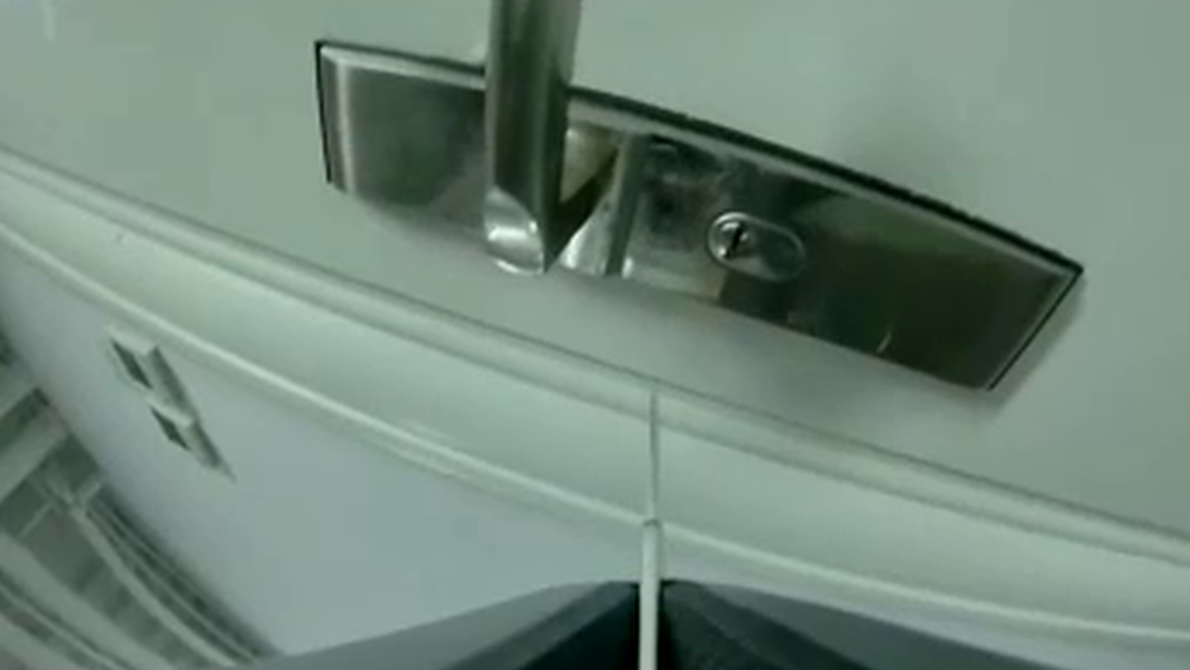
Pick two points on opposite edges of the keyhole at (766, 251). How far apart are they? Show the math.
True size ≈ 3.8 cm
Opposite edges: (711, 233), (802, 263)
Apparent size = √((802 − 711)² + (263 − 233)²) = 96 px
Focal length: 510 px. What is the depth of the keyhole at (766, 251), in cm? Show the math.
Distance from the camera = focal length × true size ÷ apparent size = 510 × 3.8 ÷ 96 = 20.2 cm
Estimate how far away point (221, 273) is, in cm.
28.8
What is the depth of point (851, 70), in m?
0.159
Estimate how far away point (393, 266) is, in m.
0.254
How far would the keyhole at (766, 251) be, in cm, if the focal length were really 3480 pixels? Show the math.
Distance from the camera = focal length × true size ÷ apparent size = 3480 × 3.8 ÷ 96 = 137.8 cm
